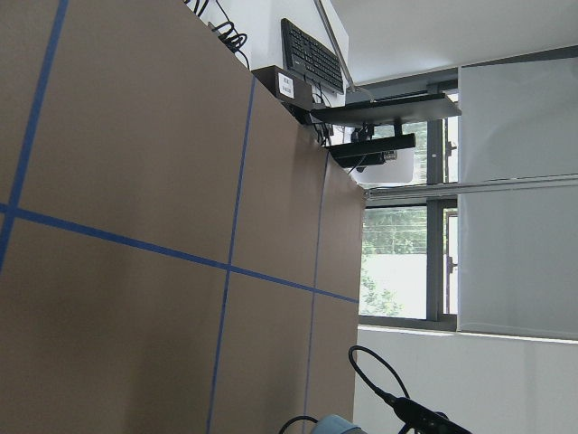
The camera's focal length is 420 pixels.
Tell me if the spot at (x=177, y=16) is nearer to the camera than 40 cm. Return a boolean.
False
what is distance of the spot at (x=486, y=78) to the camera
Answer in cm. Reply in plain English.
It's roughly 276 cm from the lens.
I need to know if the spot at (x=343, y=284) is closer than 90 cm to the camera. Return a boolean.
False
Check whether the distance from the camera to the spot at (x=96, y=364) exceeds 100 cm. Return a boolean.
False
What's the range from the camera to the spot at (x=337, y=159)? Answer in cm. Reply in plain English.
About 137 cm.
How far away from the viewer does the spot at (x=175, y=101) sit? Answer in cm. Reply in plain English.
Its depth is about 65 cm.
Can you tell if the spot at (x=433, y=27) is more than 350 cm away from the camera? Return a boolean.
False
